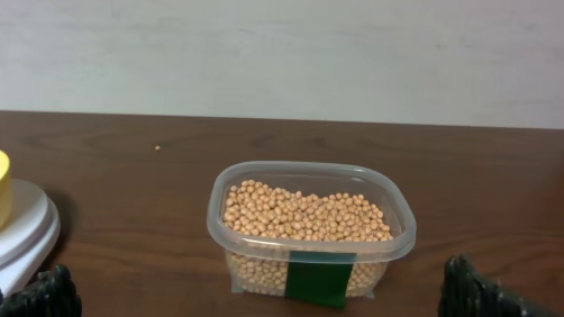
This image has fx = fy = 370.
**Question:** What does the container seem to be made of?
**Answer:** It seems to be made of clear plastic.

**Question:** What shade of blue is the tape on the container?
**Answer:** Green

**Question:** Camera distance of point <412, 316>?
**Answer:** 0.289m, roughly.

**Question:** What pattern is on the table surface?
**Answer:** Dark wood grain

**Question:** So which is further, the spot @ <18, 237> or point <311, 33>?
**Answer:** Point <311, 33>.

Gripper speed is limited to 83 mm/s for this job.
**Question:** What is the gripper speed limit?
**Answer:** 83 mm/s

